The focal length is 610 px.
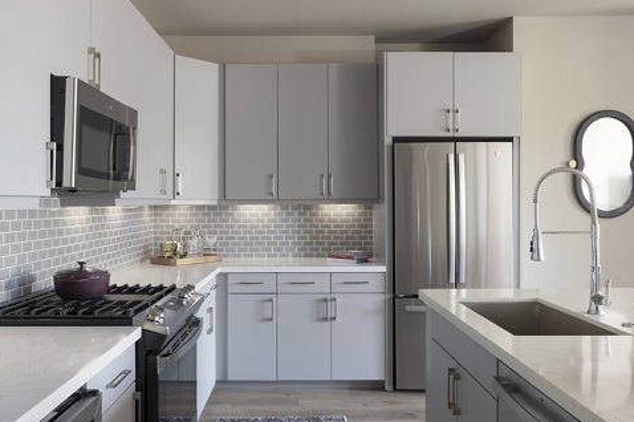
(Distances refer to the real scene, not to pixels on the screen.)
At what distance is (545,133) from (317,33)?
1869 millimetres

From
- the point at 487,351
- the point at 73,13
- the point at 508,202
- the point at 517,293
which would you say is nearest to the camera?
the point at 487,351

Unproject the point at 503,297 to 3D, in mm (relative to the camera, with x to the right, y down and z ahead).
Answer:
(784, 366, 2589)

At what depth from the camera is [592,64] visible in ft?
14.7

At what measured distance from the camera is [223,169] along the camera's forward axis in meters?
4.58

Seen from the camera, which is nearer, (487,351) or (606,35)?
(487,351)

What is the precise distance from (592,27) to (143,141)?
129 inches

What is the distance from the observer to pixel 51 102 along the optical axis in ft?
6.82

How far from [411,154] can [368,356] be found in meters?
1.45

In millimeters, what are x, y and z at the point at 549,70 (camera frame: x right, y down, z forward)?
(1674, -1005, 4478)

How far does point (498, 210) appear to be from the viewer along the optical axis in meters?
4.24

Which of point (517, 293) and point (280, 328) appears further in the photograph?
point (280, 328)

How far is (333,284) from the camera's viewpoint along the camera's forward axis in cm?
432

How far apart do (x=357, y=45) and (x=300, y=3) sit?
87 centimetres

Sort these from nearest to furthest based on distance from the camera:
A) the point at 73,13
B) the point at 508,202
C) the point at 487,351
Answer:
the point at 487,351 → the point at 73,13 → the point at 508,202

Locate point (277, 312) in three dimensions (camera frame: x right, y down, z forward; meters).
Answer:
(-0.28, 0.72, 4.32)

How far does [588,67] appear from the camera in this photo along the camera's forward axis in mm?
4487

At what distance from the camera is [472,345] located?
81.9 inches

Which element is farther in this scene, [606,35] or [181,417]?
[606,35]

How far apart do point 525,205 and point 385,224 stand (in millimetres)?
1011

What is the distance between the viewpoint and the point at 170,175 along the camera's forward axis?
415cm

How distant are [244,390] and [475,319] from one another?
8.51 ft

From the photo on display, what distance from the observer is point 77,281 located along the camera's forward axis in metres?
2.42
